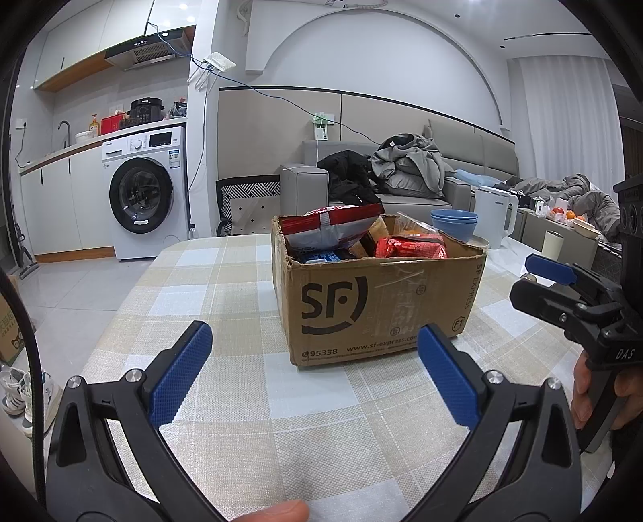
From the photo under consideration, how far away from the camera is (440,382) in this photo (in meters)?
0.09

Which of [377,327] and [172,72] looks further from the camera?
[172,72]

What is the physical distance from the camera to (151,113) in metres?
1.41

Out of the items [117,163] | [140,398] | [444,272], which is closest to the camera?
[140,398]

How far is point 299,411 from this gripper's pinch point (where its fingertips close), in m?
0.13

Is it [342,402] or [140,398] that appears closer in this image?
[140,398]

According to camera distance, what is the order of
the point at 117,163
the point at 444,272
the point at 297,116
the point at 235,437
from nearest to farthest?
the point at 235,437, the point at 444,272, the point at 117,163, the point at 297,116

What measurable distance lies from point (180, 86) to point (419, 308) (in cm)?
244.1

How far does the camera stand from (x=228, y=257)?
0.51 m

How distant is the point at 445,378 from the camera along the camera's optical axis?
0.263ft

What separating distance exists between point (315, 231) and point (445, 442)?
0.796 ft

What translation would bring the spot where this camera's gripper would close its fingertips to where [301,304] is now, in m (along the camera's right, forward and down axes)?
(-0.013, 0.085, 0.008)

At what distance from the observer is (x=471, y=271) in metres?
0.23

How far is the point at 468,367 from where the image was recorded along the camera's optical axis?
7.1cm

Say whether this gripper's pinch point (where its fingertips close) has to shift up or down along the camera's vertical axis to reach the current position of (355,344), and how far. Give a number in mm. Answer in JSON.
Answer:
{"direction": "down", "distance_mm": 57}

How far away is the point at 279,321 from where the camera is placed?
0.33 metres

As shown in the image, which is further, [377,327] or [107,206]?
[107,206]

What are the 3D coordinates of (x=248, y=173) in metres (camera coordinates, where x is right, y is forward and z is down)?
(-0.600, 2.053, -0.731)

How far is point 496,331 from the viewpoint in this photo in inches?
11.65

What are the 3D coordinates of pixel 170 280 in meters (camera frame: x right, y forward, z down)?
(-0.269, 0.400, 0.045)

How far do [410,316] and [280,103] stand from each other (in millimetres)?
2206

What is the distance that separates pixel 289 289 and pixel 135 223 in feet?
6.27

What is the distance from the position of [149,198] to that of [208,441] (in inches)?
75.21

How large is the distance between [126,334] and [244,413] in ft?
0.69

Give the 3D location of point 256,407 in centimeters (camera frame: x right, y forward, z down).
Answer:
(-5.7, 19.7, 14.2)

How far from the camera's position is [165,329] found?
0.28 metres

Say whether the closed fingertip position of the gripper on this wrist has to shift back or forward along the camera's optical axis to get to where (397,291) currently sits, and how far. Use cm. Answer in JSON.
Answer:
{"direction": "forward", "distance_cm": 9.6}
